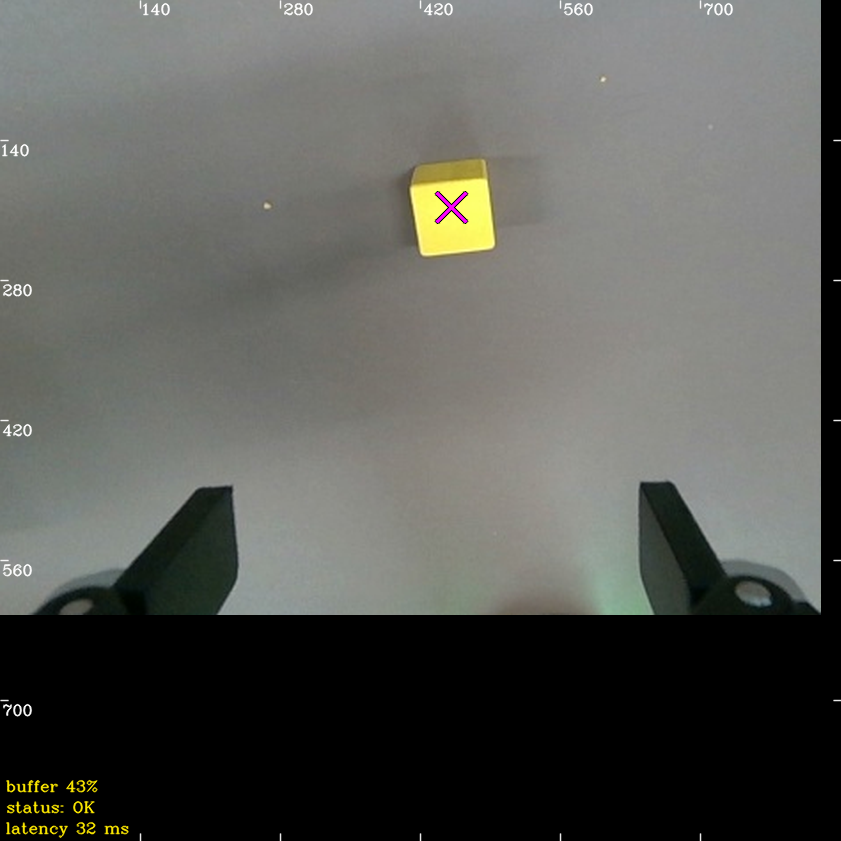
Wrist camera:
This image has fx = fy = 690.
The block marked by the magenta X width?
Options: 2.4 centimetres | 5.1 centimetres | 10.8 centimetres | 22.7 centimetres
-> 5.1 centimetres
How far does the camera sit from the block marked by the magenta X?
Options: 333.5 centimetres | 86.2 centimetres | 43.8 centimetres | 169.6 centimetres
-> 43.8 centimetres
